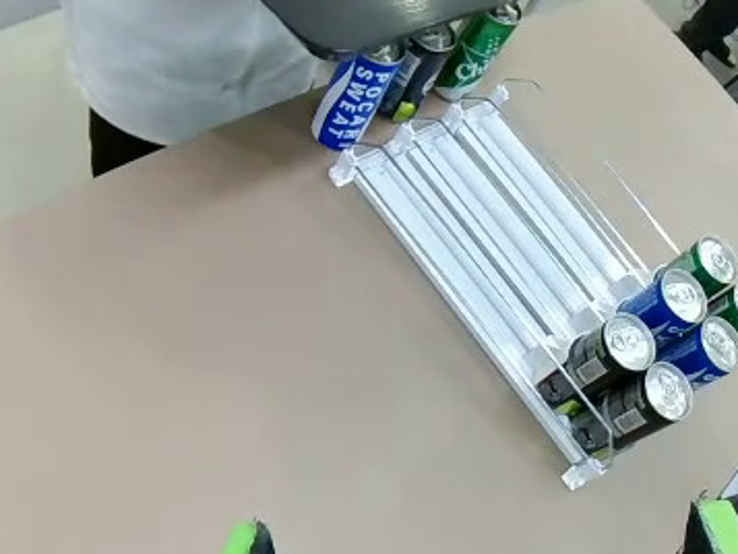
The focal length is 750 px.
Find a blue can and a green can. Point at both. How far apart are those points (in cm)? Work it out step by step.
Blue can: at (670, 304), depth ≈ 62.2 cm
Green can: at (708, 259), depth ≈ 66.3 cm
Difference in the image plane ≈ 6.8 cm
Depth difference = 66.3 - 62.2 = 4.1 cm
Total distance = √(difference in the image plane² + depth difference²) = √(6.8² + 4.1²) = 7.9 cm
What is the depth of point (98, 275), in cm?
57.1
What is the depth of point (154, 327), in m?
0.575
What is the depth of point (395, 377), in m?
0.645
